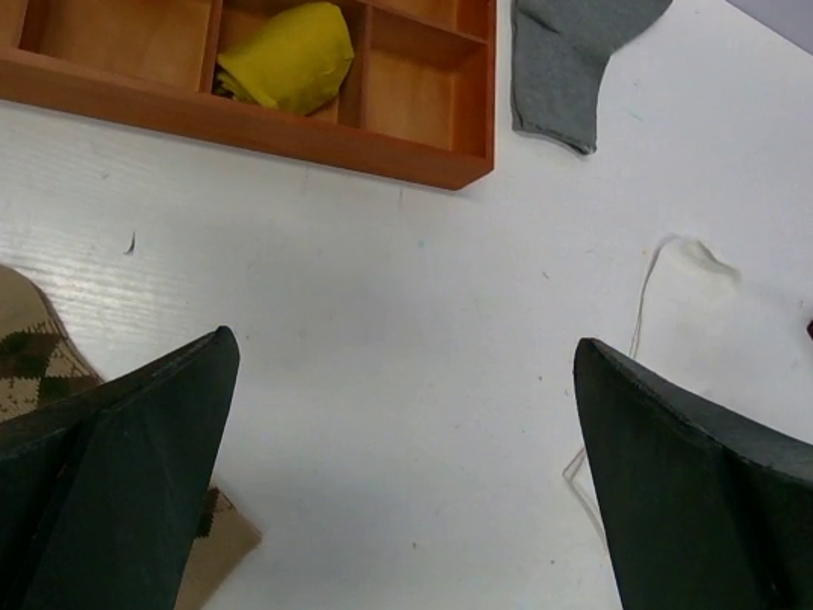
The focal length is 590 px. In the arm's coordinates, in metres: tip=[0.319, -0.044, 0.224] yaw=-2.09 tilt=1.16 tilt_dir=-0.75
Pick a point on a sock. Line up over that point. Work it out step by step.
Sock: pixel (579, 12)
Where the gripper would land: (241, 381)
Gap right in the picture ≈ 0.243 m
Gap up in the picture ≈ 0.309 m
Picture right, in the arm's axes = (cos(yaw), sin(yaw)) = (cos(-2.09), sin(-2.09)) = (-0.496, -0.868)
Picture up, in the arm's axes = (-sin(yaw), cos(yaw)) = (0.868, -0.496)
Move = gap right × picture right + gap up × picture up = 0.243 × (-0.496, -0.868) + 0.309 × (0.868, -0.496) = (0.148, -0.364) m
Goal = tip + move = (0.319, -0.044) + (0.148, -0.364) = (0.467, -0.408) m
Length of the move = √(0.148² + (-0.364)²) = 0.393 m
Lined up before the move (within 0.02 m)? 0.393 ≥ 0.02, so no
